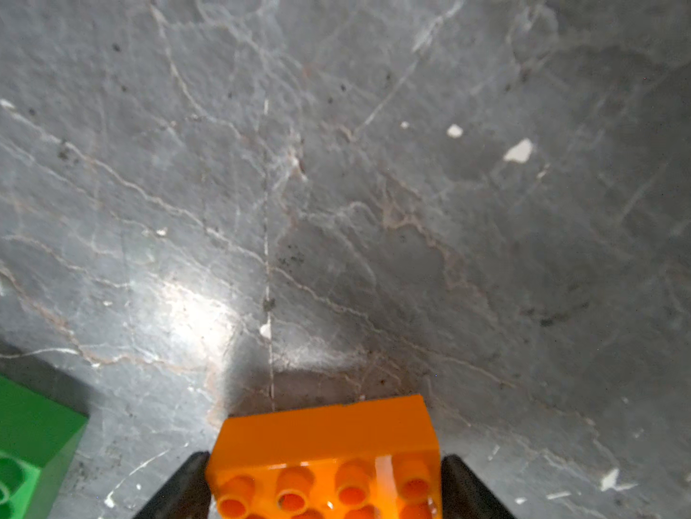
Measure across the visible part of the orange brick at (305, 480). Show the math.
True span ≈ 6.2 cm
Edge pixels: (212, 490), (439, 468)
Apparent span = √((439 − 212)² + (490 − 468)²) = 228 px
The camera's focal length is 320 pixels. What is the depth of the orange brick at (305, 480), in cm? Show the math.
Depth = focal length × true span / apparent span = 320 × 6.2 / 228 = 8.7 cm
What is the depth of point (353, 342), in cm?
9.3
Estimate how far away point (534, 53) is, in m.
0.068
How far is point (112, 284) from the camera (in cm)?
8.9
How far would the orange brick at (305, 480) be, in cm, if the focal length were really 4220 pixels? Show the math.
Depth = focal length × true span / apparent span = 4220 × 6.2 / 228 = 114.8 cm
